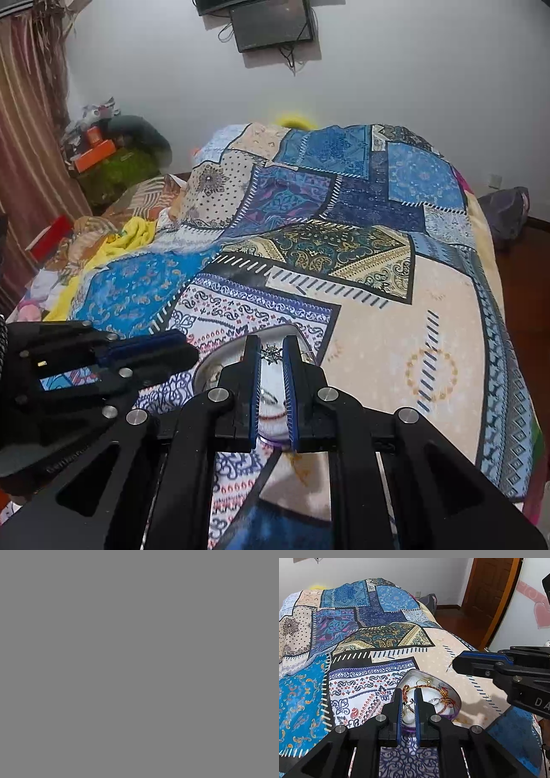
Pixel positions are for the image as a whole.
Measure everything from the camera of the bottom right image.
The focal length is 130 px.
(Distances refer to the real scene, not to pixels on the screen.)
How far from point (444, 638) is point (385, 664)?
19.1cm

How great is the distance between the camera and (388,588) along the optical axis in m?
0.613

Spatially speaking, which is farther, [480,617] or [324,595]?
[480,617]

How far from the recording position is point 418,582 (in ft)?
4.689

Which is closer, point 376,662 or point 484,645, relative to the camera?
point 376,662

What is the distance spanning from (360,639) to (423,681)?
16.1 cm

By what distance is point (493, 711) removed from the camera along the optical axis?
0.679 feet

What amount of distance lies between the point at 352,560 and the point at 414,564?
0.731 m

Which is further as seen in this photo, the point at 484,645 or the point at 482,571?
the point at 482,571

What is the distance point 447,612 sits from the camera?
1940 mm

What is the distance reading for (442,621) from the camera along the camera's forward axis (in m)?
1.717

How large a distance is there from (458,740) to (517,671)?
63 millimetres

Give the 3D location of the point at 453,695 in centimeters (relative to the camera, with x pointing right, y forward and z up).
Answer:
(5.9, 19.1, -4.2)

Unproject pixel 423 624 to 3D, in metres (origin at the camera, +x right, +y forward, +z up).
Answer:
(0.029, 0.394, 0.134)

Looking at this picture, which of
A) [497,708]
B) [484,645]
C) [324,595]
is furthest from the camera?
[484,645]

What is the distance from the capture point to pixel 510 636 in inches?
35.40

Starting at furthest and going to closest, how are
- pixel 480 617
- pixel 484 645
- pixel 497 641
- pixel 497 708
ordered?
pixel 480 617, pixel 484 645, pixel 497 641, pixel 497 708

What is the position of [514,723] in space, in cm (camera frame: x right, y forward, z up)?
(18.4, 17.6, -10.5)

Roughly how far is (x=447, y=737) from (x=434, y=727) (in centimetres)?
1.3

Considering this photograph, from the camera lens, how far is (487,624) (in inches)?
62.54

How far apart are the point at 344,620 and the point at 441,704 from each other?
443mm

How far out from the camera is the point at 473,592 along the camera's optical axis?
164.8 centimetres

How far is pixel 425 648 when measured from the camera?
1.017 feet
